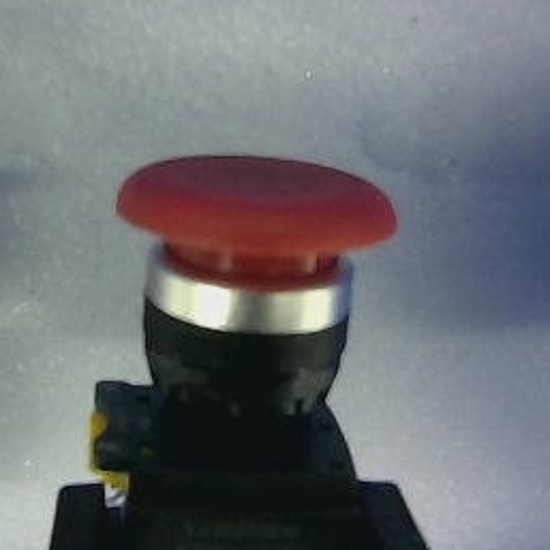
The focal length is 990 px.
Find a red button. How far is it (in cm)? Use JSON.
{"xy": [240, 219], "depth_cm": 14.1}
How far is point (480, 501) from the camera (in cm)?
25.3
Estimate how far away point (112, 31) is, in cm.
22.2
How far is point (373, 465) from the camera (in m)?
0.249
